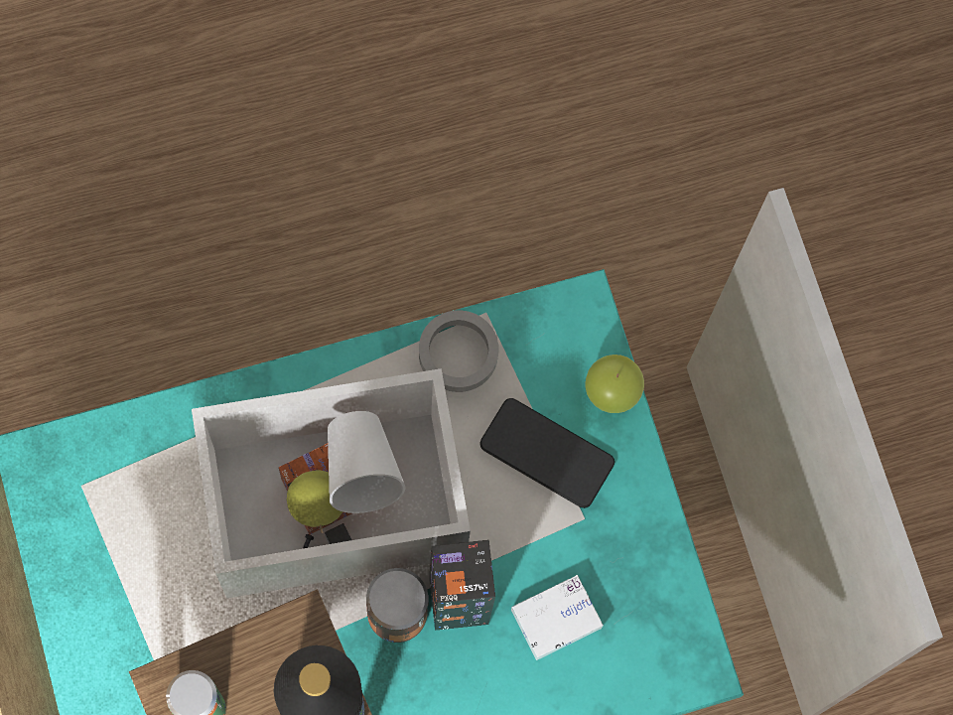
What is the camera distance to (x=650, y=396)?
11.560ft

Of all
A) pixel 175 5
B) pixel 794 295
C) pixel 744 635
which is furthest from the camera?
pixel 175 5

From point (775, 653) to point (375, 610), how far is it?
3.404 feet

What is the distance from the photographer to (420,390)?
2.63 metres

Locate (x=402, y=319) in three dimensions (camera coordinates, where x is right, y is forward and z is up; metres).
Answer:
(-0.120, 3.545, 0.062)

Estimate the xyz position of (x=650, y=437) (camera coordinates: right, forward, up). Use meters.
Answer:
(0.221, 2.762, -0.101)

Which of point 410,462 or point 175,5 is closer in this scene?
point 410,462

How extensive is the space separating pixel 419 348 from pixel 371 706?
45.3 cm

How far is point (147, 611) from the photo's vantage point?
267.9cm

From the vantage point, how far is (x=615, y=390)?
106.66 inches

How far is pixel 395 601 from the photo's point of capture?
2.58 meters

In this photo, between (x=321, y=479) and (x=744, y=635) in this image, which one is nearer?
(x=321, y=479)

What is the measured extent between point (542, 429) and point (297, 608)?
18.24 inches

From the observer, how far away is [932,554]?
3468 mm

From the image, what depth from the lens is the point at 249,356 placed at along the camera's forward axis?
3520 millimetres

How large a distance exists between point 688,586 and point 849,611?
32.5 centimetres

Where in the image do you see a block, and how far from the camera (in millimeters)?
(338, 534), 2683 millimeters

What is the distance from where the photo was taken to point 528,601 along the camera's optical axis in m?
2.67

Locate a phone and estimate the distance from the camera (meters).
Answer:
[547, 453], 2.742 meters
